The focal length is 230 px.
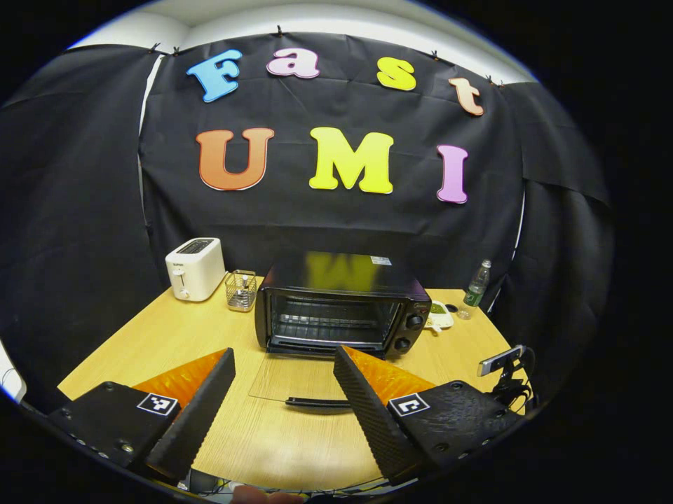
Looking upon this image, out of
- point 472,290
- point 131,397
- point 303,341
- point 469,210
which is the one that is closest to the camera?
point 131,397

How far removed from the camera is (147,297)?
709 millimetres

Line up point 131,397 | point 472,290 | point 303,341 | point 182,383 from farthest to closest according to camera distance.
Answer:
point 472,290 → point 303,341 → point 182,383 → point 131,397

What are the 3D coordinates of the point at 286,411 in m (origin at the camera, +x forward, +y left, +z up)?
(0.276, 0.065, -0.300)

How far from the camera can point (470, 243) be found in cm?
88.7

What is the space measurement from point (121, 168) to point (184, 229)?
41.5cm

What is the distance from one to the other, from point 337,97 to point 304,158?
0.331m

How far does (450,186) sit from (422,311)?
71.3cm

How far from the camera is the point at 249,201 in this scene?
759 mm

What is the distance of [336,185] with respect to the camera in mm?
796

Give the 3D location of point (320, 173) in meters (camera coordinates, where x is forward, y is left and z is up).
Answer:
(0.777, 0.050, 0.328)

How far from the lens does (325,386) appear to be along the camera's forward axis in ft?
1.127

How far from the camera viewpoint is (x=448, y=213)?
847 millimetres

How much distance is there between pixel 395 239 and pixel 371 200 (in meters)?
0.195

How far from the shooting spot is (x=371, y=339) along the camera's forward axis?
17.03 inches

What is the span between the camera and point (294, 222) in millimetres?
811

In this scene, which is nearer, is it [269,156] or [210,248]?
[210,248]

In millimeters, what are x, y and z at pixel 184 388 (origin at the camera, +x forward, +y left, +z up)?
(68, 68, -75)

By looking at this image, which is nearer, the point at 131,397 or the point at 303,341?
the point at 131,397

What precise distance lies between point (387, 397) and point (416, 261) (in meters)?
0.878

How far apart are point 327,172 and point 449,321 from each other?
27.03 inches

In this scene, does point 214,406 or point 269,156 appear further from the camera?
point 269,156

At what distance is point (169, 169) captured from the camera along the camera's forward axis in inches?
25.08
